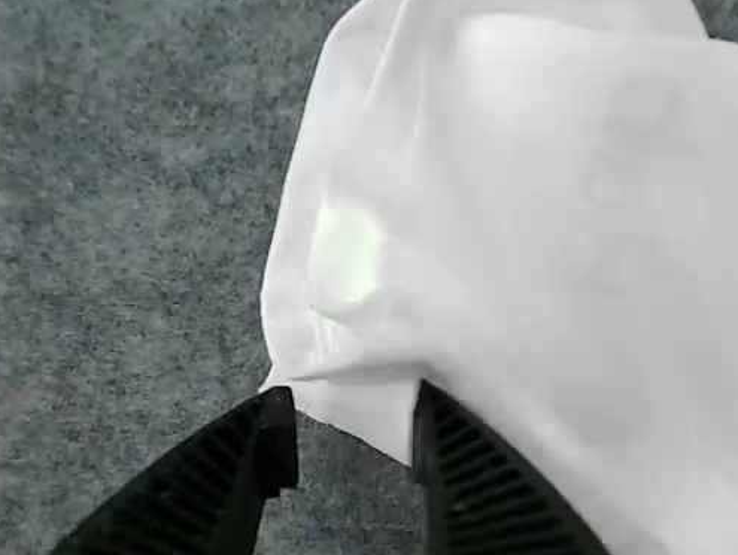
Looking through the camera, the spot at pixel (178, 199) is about 151mm away.
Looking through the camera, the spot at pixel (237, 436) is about 115mm away.
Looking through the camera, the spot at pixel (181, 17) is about 141mm away.
